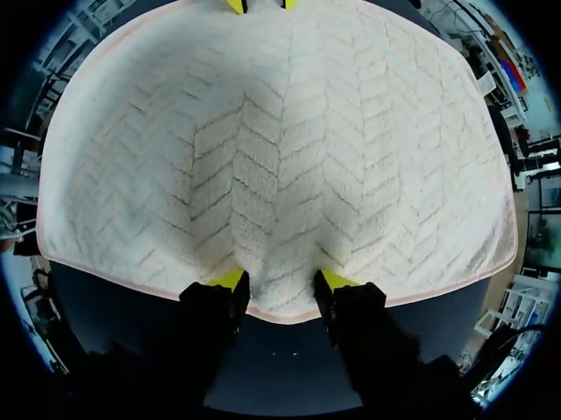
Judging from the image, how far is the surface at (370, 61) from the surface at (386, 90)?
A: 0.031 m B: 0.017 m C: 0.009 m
A
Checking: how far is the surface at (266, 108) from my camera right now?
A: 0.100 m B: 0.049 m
A
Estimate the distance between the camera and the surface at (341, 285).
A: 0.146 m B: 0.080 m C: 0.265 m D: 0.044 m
B
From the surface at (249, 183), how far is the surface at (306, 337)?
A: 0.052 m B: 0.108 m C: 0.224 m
B
